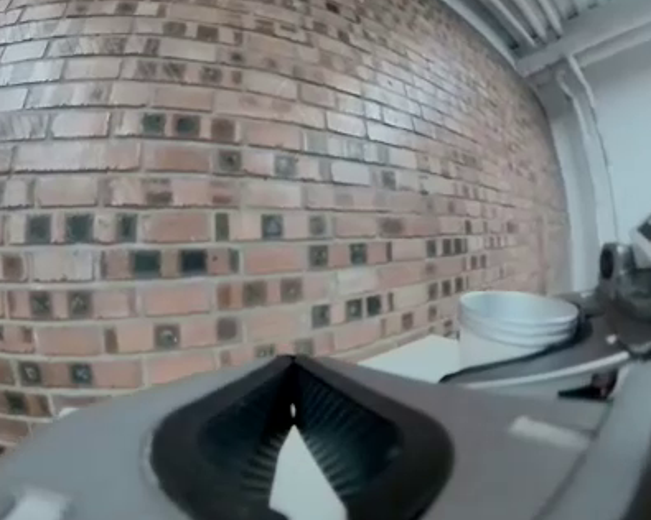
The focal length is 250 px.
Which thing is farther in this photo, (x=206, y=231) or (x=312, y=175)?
(x=312, y=175)

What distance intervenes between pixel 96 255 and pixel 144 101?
27.5 centimetres

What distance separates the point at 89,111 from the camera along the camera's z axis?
0.813ft

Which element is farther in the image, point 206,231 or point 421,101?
point 421,101

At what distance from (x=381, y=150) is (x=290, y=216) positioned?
0.299 meters

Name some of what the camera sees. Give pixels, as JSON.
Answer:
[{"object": "paper cups", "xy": [518, 316]}]

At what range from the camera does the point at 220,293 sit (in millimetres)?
379

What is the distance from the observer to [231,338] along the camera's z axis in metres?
0.389

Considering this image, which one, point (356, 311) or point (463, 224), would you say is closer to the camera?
point (356, 311)

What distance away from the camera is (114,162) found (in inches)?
11.08

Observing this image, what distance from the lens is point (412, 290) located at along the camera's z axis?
618 millimetres

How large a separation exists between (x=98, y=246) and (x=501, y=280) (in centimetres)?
121.7

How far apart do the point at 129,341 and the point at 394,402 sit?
40.2cm

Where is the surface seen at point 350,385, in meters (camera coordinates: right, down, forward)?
(0.009, 0.043, 0.082)

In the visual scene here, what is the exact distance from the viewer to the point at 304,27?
46.1 cm

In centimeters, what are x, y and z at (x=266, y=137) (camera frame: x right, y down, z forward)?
(-10.5, -22.9, 41.7)

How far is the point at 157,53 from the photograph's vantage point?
0.976ft

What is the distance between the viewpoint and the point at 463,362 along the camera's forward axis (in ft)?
0.424
